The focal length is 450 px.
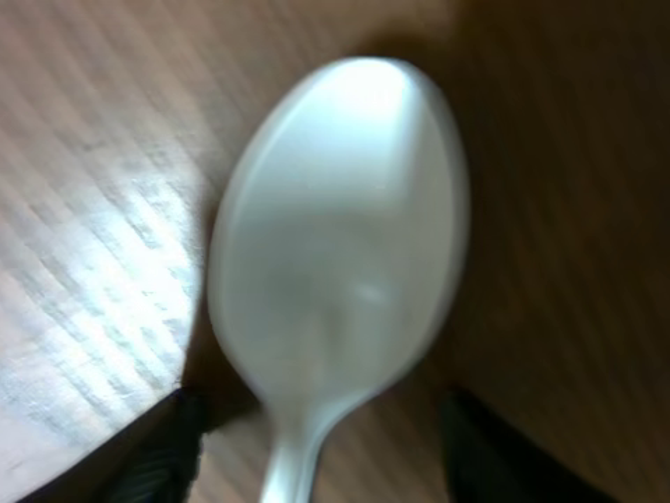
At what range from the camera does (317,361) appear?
80 mm

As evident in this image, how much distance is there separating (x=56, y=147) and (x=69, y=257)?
20 millimetres

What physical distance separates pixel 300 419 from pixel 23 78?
0.076 meters

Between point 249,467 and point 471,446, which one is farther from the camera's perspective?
point 249,467

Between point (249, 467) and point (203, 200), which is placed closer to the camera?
point (203, 200)

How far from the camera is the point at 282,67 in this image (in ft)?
0.232

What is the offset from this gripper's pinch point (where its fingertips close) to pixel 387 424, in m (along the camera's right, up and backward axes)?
(0.016, -0.003, -0.001)

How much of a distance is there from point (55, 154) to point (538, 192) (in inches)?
3.25

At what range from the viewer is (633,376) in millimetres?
94

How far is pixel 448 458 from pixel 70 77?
0.315 ft

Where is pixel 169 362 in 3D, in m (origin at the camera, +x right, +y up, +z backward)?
(-0.033, -0.022, -0.089)

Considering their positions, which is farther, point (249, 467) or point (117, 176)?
point (249, 467)

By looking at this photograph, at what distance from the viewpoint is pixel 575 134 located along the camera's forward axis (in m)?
0.076

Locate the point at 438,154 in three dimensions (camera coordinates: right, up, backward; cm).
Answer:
(1.5, 1.4, -6.5)

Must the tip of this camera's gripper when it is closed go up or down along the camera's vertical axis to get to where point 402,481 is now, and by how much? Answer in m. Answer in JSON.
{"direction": "down", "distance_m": 0.018}

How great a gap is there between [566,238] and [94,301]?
0.088 metres

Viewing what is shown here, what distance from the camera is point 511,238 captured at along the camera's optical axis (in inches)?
3.23

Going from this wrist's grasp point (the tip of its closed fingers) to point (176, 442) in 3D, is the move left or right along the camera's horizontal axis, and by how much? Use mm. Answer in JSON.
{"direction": "left", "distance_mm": 24}

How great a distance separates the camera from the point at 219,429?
96mm

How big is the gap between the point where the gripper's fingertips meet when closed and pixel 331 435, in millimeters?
7

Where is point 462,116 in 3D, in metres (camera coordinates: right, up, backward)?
(0.021, 0.022, -0.074)

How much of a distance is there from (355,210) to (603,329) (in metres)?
0.057

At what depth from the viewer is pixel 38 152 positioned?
7.4cm

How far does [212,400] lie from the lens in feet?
0.305

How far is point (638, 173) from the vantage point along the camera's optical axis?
7.9cm
